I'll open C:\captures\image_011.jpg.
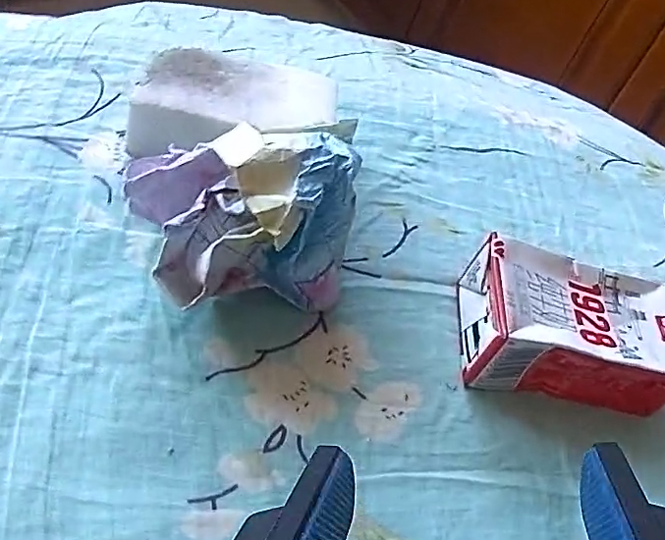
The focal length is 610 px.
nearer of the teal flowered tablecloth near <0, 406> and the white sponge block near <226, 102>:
teal flowered tablecloth
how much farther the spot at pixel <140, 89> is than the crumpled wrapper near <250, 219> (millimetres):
40
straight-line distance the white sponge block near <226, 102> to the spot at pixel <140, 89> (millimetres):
35
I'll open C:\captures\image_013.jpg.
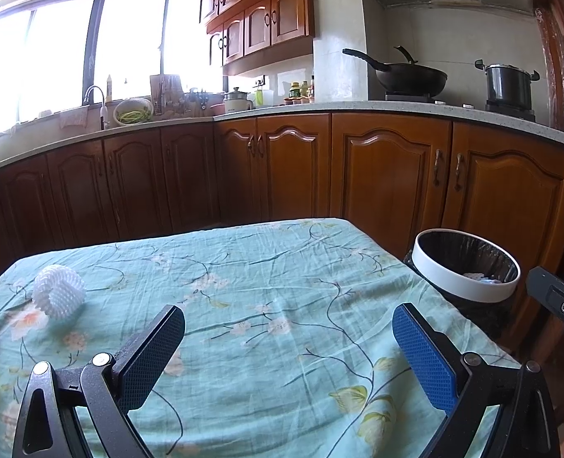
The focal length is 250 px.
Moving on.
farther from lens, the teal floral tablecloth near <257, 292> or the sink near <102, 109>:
sink
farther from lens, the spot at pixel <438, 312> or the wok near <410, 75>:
wok near <410, 75>
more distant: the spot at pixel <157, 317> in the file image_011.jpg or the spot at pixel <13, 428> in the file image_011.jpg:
spot at pixel <157, 317> in the file image_011.jpg
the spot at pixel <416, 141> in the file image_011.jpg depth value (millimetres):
285
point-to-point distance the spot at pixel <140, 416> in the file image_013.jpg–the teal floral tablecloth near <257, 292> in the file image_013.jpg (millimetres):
211
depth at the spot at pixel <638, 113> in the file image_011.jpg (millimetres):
765
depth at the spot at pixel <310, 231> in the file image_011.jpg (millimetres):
185
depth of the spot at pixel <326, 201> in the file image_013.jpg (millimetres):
1041
